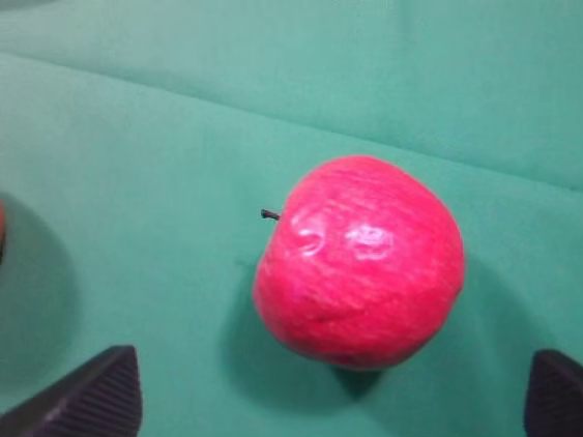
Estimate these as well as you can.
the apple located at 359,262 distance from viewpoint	0.155 m
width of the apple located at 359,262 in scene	0.064 m
